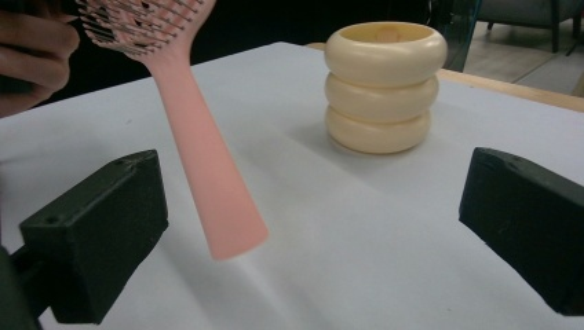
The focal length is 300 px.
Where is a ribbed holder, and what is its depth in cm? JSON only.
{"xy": [384, 85], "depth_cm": 23.9}
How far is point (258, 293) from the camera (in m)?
0.175
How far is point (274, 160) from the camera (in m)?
0.285
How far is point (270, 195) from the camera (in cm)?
24.4
